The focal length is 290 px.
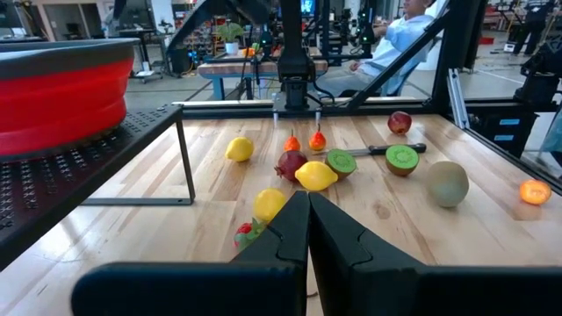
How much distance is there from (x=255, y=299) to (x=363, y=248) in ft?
0.117

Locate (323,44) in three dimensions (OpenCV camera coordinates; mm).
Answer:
(277, -791, 1923)

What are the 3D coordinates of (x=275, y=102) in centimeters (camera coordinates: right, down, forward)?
(-2.0, -15.9, 77.1)

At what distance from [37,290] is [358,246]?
361 millimetres

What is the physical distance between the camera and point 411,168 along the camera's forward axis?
435 millimetres

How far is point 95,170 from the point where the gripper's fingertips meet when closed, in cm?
18.6

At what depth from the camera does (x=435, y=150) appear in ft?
1.762

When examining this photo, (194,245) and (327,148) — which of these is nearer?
(194,245)

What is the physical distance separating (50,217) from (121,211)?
24.1 centimetres

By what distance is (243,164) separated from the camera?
511mm

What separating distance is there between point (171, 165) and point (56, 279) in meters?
0.253

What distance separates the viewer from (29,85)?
7.84 inches

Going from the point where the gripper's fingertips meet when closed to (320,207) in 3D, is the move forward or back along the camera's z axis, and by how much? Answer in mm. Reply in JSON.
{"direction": "back", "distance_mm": 19}

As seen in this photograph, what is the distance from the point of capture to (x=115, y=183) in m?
0.466

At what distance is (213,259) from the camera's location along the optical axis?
0.310m

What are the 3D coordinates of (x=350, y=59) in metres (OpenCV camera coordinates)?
(0.481, -0.718, 2.001)

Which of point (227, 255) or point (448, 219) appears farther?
point (448, 219)

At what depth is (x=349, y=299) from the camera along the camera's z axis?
61 millimetres

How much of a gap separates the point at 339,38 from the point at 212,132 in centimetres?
180.7

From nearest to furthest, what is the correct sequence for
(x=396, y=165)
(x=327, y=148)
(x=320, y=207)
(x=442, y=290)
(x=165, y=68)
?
(x=442, y=290) < (x=320, y=207) < (x=396, y=165) < (x=327, y=148) < (x=165, y=68)

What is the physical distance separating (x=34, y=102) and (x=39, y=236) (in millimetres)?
107

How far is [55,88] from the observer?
0.708 ft

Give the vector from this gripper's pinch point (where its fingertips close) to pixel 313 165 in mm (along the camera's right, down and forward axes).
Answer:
(34, -13, 308)

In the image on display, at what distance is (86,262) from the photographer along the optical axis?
1.030 feet

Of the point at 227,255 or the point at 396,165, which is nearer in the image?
the point at 227,255

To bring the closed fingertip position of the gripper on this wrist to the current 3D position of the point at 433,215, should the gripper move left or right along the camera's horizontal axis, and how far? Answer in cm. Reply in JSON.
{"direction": "right", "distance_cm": 18.4}

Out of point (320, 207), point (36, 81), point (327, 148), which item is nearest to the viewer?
point (320, 207)
